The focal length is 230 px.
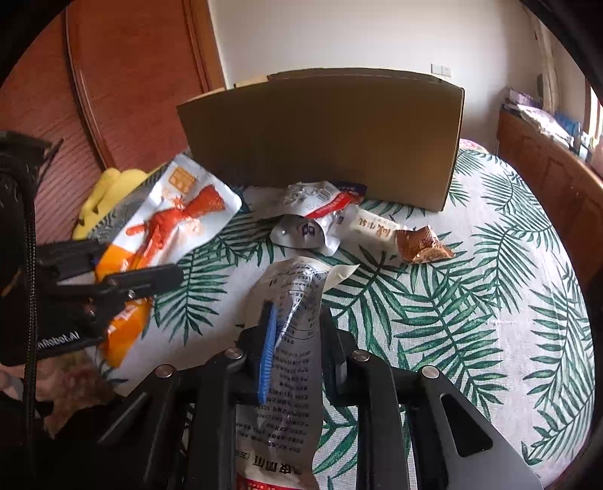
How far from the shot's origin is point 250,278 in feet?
0.556

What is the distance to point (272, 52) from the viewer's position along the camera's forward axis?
56.59 inches

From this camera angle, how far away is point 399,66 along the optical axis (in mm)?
1250

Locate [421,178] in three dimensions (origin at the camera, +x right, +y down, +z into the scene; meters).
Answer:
(0.111, -0.062, 0.176)

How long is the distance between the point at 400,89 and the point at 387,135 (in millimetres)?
42

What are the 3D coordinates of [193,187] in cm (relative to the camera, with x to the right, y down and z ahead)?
(-7.7, -4.7, 16.0)

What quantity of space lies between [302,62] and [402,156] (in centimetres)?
195.6

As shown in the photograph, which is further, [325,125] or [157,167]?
[157,167]

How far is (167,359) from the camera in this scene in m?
0.128

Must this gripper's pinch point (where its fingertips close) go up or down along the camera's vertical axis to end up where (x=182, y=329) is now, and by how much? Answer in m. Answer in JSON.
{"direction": "down", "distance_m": 0.020}

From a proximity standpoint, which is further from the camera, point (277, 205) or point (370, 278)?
point (277, 205)

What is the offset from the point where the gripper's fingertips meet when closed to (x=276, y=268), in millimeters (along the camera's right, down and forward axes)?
(-14, -24, 28)

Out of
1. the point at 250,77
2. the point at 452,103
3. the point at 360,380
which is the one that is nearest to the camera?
the point at 360,380

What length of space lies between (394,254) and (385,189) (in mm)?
72

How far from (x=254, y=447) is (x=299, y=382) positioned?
0.039 m

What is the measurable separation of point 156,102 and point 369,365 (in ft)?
3.713

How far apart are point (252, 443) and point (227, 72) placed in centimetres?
243.3

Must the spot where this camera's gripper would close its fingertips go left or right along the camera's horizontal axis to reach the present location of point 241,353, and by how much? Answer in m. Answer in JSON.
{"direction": "left", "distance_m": 0.021}

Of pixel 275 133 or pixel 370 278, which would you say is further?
pixel 275 133

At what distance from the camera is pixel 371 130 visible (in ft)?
0.537

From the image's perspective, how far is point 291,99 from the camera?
168 mm

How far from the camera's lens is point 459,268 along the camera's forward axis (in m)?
0.145

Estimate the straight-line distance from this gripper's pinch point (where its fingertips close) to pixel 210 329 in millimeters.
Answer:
62

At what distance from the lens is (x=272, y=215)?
7.36 inches

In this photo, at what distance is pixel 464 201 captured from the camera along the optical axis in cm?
19.9

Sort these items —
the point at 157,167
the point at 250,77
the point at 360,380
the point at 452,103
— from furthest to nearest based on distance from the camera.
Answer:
the point at 250,77 > the point at 157,167 > the point at 452,103 > the point at 360,380

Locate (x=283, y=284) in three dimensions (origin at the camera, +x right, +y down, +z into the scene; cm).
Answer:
(-0.7, 2.0, 13.7)
